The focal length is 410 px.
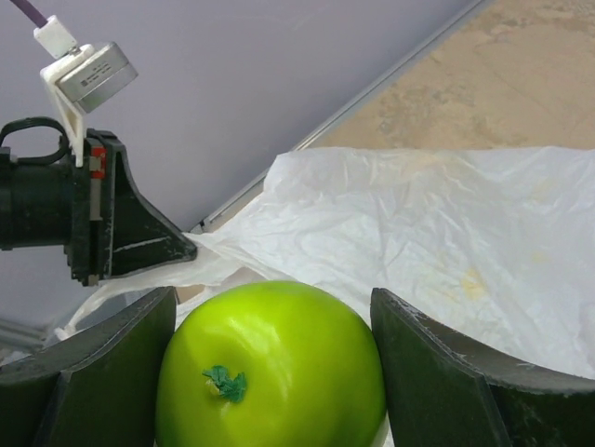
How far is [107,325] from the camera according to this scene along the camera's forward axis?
99mm

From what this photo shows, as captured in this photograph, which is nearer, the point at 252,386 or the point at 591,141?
the point at 252,386

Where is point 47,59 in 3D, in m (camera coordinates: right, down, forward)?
(-0.283, -0.186, 0.444)

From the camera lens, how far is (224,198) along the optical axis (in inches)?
27.03

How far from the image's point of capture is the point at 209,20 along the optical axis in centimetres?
49.4

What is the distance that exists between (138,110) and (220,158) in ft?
0.480

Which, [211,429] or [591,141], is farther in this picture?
[591,141]

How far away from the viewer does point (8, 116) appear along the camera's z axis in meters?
0.464

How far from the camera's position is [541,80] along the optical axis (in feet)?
1.578

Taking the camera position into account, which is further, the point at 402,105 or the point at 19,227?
the point at 402,105

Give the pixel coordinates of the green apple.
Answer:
(270,372)

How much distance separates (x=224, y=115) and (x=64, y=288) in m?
0.408

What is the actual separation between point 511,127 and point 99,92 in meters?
0.433

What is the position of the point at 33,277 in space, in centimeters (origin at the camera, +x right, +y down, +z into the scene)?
(-43.0, 8.7, 63.2)

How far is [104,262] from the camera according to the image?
0.907ft

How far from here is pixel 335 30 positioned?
0.574 m

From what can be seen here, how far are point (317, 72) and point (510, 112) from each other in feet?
0.886

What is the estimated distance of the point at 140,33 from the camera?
46.9 cm
